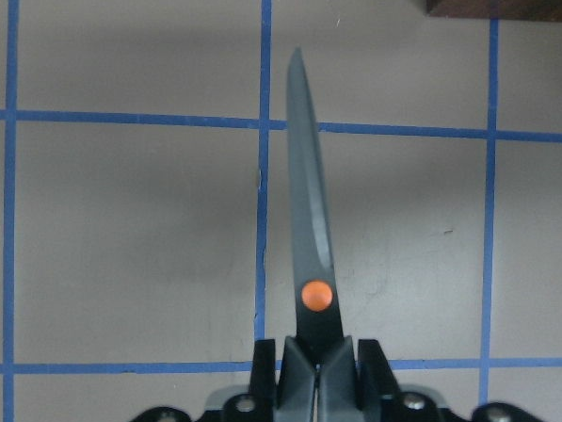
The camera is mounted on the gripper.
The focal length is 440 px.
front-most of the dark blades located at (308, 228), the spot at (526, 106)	The dark blades located at (308, 228)
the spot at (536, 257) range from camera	18 inches
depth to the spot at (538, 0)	16 inches
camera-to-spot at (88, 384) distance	17 inches
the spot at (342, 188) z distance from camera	17 inches
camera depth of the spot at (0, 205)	16 inches
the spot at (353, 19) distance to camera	17 inches
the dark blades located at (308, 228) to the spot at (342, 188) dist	12 inches
